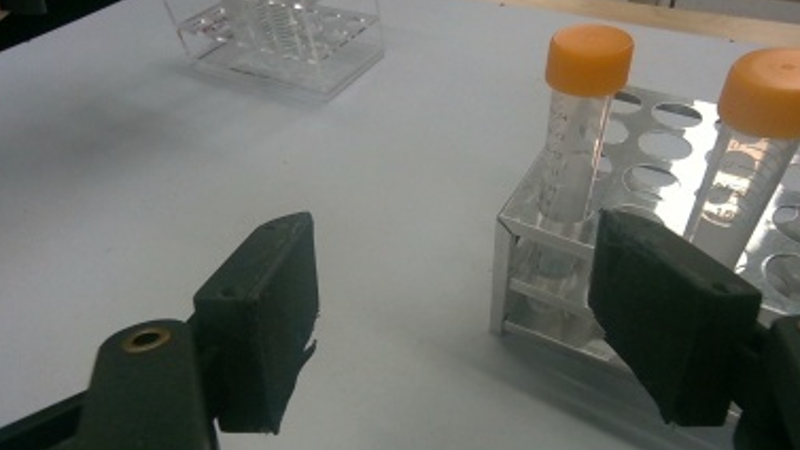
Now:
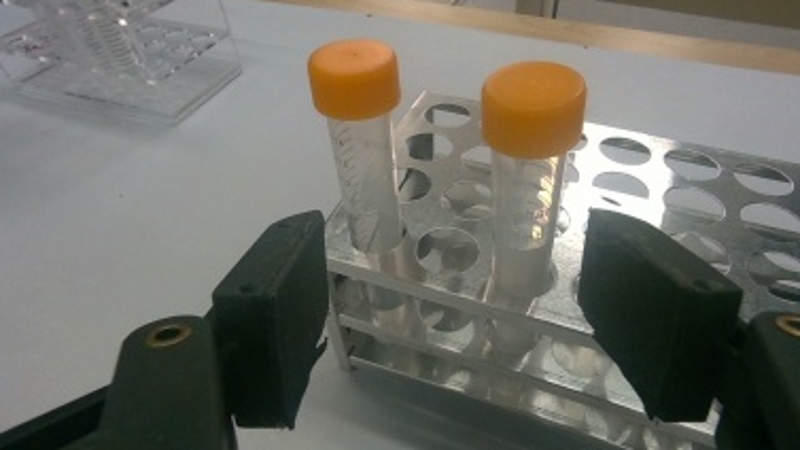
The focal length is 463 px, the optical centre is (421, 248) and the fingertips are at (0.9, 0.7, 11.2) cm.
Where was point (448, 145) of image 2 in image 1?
[624, 131]
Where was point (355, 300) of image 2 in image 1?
[528, 267]
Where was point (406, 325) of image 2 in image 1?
[575, 294]
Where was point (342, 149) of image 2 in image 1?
[558, 123]
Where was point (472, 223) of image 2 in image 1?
[654, 204]
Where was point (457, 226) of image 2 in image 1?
[643, 204]
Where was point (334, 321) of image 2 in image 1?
[502, 285]
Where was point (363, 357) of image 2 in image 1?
[518, 323]
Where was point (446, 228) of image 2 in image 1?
[633, 205]
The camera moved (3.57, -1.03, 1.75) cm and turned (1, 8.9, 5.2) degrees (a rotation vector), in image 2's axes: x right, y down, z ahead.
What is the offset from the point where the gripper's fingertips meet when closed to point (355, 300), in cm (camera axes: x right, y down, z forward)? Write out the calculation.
Same point in image 1: (528, 267)
Lens distortion: small
Without the rotation = (528, 267) rotated by (-1, -8.9, -5.2) degrees = (456, 268)
Disparity in x = 456 - 355 = 101 px
Pixels from centre = 456 - 421 = 35 px
Depth = (focal length · move right - pixels from centre · move ahead) / disparity = (463 · 3.57 - 35 · 1.75) / 101 = (1652.91 - 61.25) / 101 = 1591.66 / 101 = 15.8 cm
Right of the camera = (x - centre x) · depth / focal length = (355 - 421) · 15.8 / 463 = -2.3 cm
Down from the camera = (y - centre y) · depth / focal length = (300 - 248) · 15.8 / 463 = 1.8 cm
From the fingertips = (right, down, depth) - fingertips = (-2.3, 1.8, 15.8) - (0.9, 0.7, 11.2) = (-3.2, 1.1, 4.6) cm
Between the fingers? no
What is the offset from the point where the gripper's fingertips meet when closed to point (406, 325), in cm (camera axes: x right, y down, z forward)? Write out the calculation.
Same point in image 1: (575, 294)
Lens distortion: small
Without the rotation = (575, 294) rotated by (-1, -8.9, -5.2) degrees = (502, 290)
Disparity in x = 502 - 406 = 96 px
Pixels from centre = 502 - 421 = 81 px
Depth = (focal length · move right - pixels from centre · move ahead) / disparity = (463 · 3.57 - 81 · 1.75) / 96 = (1652.91 - 141.75) / 96 = 1511.16 / 96 = 15.7 cm
Right of the camera = (x - centre x) · depth / focal length = (406 - 421) · 15.7 / 463 = -0.5 cm
Down from the camera = (y - centre y) · depth / focal length = (325 - 248) · 15.7 / 463 = 2.6 cm
From the fingertips = (right, down, depth) - fingertips = (-0.5, 2.6, 15.7) - (0.9, 0.7, 11.2) = (-1.4, 1.9, 4.5) cm
Between the fingers? no
